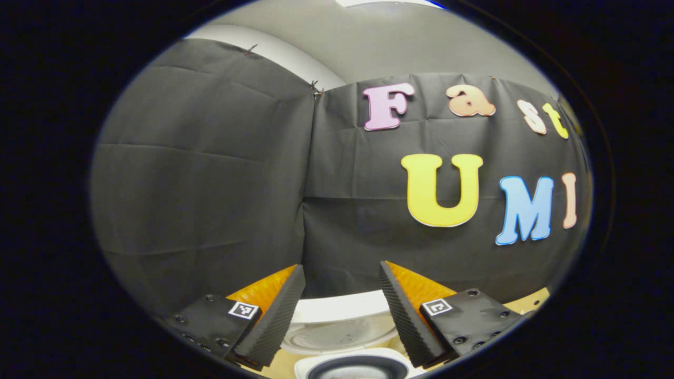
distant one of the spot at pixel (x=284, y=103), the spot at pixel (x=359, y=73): spot at pixel (x=359, y=73)
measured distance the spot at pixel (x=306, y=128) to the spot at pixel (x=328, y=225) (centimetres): 63.0
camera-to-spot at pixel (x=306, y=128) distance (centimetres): 91.1
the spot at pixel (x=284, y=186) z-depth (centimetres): 77.2
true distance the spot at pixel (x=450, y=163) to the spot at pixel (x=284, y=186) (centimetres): 76.4
